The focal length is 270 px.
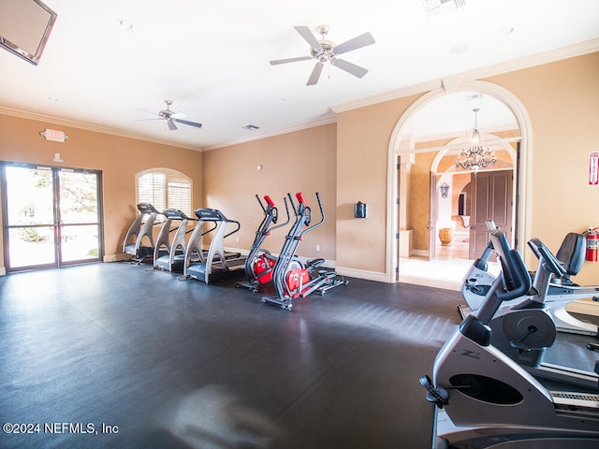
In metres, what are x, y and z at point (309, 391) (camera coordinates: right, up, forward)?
(0.08, -1.28, 2.07)

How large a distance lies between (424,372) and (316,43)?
134 inches

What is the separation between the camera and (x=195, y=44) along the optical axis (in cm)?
348

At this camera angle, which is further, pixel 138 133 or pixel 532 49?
pixel 138 133

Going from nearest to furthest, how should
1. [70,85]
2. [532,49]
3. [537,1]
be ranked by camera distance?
[537,1], [532,49], [70,85]

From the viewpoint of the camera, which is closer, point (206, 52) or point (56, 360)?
point (56, 360)

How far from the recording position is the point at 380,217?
516cm

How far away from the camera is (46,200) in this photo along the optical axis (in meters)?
6.19

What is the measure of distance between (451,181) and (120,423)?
13542 millimetres

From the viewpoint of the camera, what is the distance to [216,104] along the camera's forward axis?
5.51 meters

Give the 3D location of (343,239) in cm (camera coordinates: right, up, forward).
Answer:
(91, -32, 568)

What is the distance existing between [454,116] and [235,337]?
250 inches

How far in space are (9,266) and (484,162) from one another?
10.9 m

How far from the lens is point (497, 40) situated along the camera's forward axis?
3424 millimetres

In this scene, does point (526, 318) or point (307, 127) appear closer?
point (526, 318)

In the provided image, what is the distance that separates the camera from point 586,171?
3561 millimetres

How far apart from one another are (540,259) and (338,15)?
3.25 meters

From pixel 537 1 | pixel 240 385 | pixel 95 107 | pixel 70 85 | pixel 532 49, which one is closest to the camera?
pixel 240 385

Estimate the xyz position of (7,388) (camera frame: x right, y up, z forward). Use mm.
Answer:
(-2262, -1270, 2092)

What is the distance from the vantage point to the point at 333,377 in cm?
224

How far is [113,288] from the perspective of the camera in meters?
4.75

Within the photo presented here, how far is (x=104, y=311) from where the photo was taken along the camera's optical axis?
366 cm

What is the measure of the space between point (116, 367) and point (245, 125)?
5878 mm
